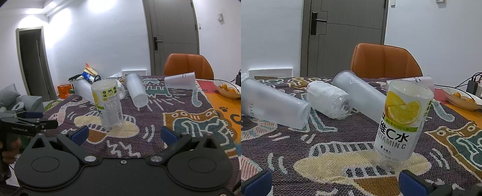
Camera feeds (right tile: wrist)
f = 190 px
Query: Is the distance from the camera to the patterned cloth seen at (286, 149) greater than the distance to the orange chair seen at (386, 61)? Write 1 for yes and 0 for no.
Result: 0
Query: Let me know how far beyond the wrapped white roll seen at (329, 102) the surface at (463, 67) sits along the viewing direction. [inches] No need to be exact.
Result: ~28 in
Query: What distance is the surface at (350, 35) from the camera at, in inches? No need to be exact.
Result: ~75 in
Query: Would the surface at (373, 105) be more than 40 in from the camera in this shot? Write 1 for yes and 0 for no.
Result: 0
